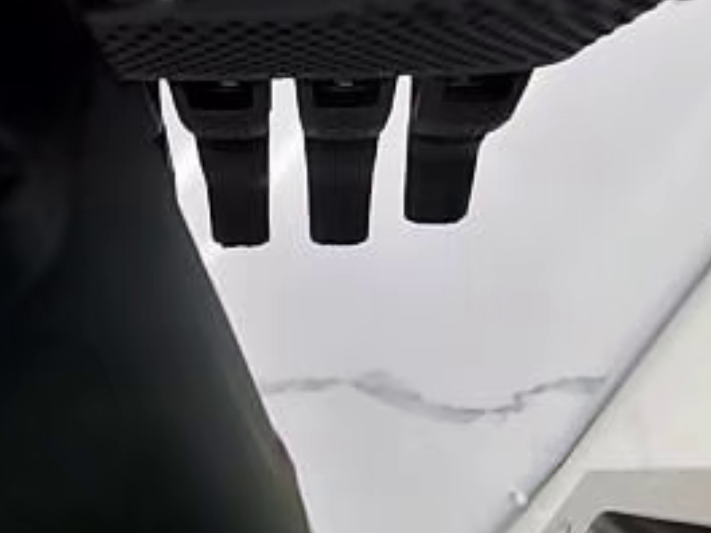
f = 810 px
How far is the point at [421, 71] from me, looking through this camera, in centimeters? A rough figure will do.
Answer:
approximately 8 centimeters
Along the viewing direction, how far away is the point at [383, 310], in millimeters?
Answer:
approximately 544 millimeters
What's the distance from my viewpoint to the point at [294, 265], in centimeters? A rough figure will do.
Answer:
approximately 55 centimeters
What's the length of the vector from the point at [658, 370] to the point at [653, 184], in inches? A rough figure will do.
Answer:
approximately 5 inches
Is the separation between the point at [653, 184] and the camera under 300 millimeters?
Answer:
no
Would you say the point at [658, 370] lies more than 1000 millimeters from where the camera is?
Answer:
no
